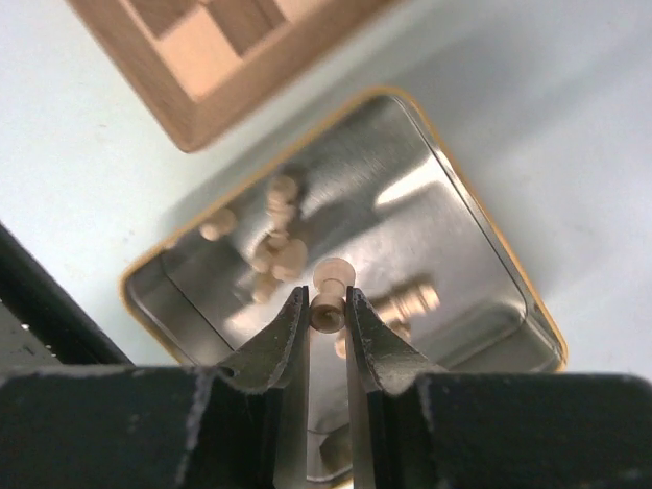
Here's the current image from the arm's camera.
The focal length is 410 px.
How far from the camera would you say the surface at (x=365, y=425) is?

Around 5.7 centimetres.

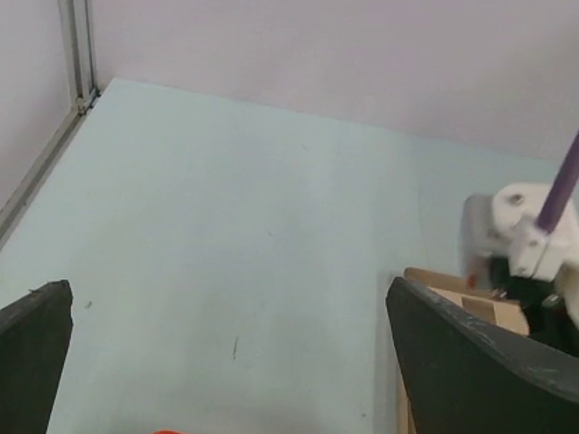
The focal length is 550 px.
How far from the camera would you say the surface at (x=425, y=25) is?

Around 64.8 centimetres.

